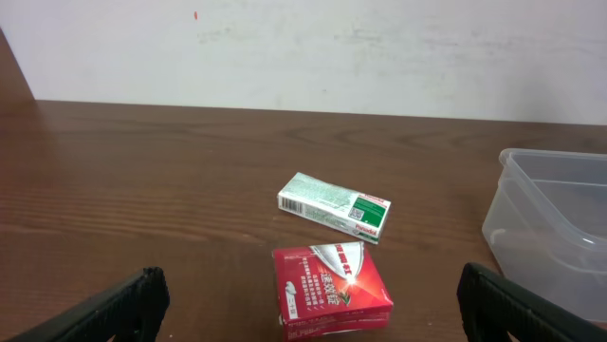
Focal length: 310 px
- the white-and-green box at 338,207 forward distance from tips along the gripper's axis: 21.0cm
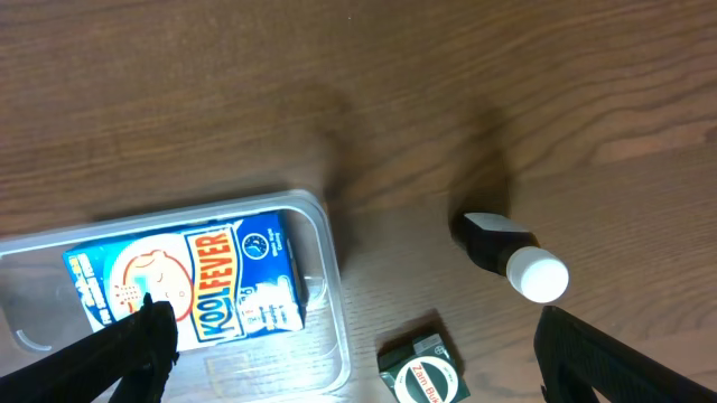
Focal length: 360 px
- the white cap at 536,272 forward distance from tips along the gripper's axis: 10.8cm
